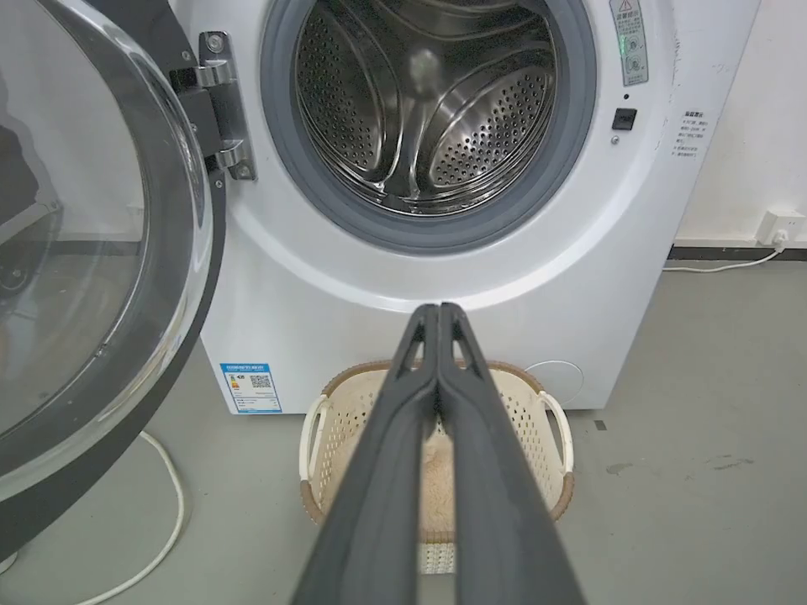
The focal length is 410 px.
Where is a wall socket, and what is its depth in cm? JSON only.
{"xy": [779, 219], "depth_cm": 105.5}
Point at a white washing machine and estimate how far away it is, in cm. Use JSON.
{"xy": [383, 114], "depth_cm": 74.5}
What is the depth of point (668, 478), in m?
0.61
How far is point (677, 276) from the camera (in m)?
1.08
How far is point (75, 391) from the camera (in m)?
0.28
